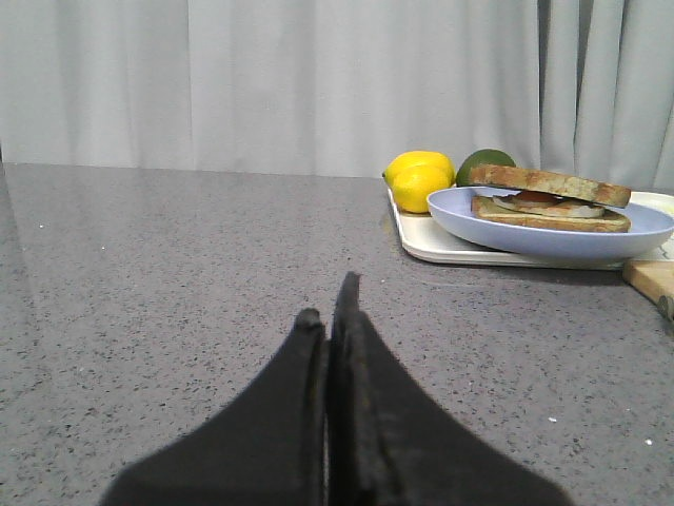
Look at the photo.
distance from camera to pixel (464,433)? Measure in centimeters. Answer: Around 7.2 centimeters.
What's the distance from my viewpoint to pixel (228,240)? Measure in centimeters. Answer: Around 49.6 centimeters.
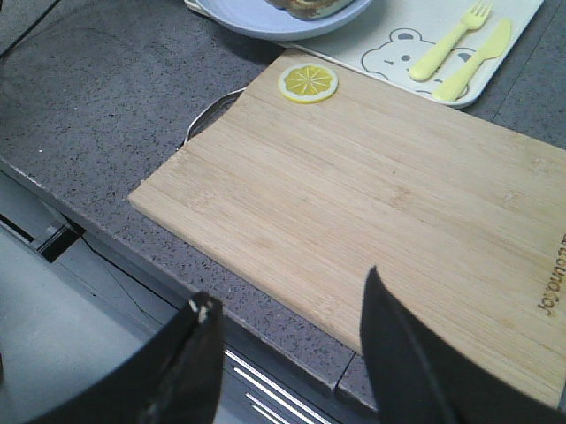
distance from camera to pixel (351,147)? Measure in centimeters. Answer: Around 38.2 centimeters.
What's the distance from my viewpoint to pixel (122,56)? Measure in centimeters. Answer: Around 49.5 centimeters.
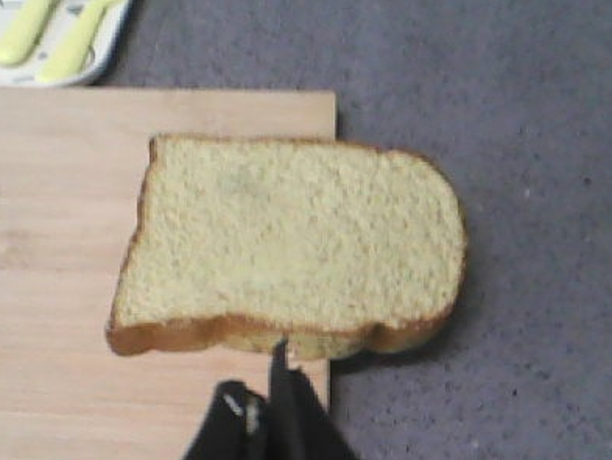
distance from camera to pixel (122,318)? Measure in centimeters. Answer: Around 29.5 centimeters.
What's the distance from my viewpoint to pixel (362,385)? Measure in centimeters. Answer: Around 31.3 centimeters.
